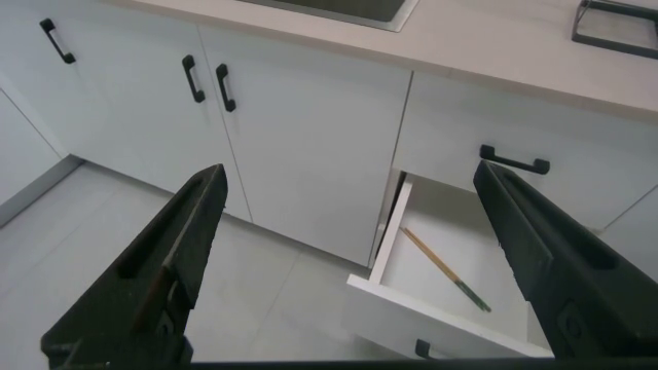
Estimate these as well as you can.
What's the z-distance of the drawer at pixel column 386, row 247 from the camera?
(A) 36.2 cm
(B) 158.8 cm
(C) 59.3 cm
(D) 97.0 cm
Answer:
C
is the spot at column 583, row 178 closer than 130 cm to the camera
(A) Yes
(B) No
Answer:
A
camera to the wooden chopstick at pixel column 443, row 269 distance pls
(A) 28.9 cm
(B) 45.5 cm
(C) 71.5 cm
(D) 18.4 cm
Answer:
C
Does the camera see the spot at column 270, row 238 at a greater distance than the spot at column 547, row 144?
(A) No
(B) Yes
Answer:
B
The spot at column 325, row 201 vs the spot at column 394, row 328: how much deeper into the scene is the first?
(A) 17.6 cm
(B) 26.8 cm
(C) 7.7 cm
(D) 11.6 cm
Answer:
B
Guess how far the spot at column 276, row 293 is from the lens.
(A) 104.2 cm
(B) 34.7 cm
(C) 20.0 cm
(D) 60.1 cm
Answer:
A
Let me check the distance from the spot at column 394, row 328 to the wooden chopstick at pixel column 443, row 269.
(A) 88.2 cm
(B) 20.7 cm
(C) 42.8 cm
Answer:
B
